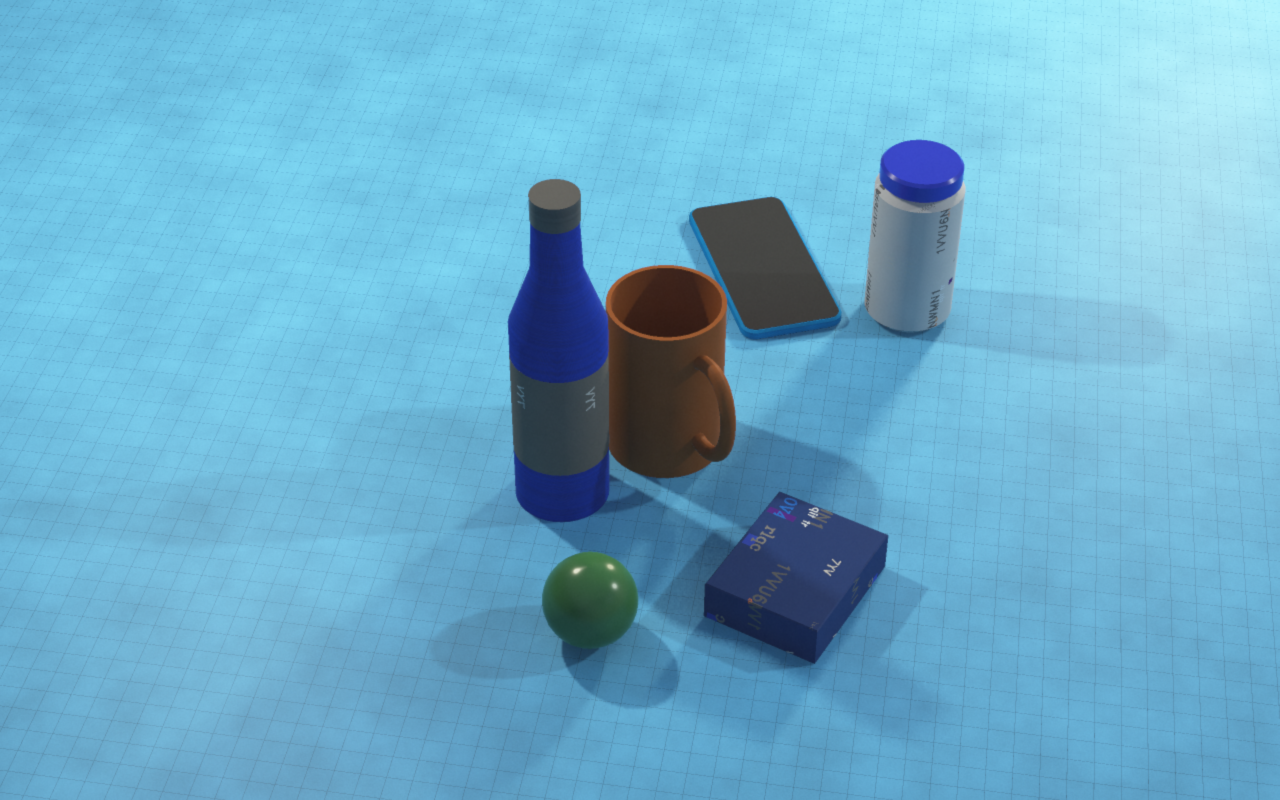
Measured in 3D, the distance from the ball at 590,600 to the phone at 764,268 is 0.39 meters.
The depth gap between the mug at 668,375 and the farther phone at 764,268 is 0.21 meters.
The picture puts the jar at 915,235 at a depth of 1.48 meters.
